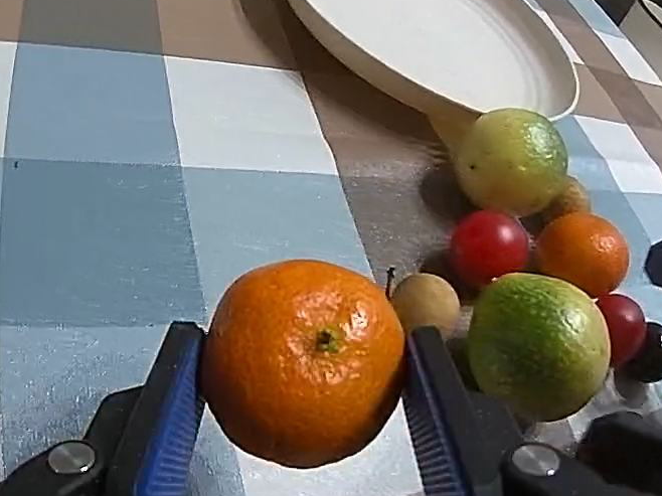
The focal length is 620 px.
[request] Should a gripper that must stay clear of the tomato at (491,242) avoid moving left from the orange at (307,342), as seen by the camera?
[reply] No.
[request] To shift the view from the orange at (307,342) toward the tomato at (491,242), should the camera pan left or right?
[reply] Right.
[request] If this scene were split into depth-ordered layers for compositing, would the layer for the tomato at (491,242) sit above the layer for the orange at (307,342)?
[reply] No.
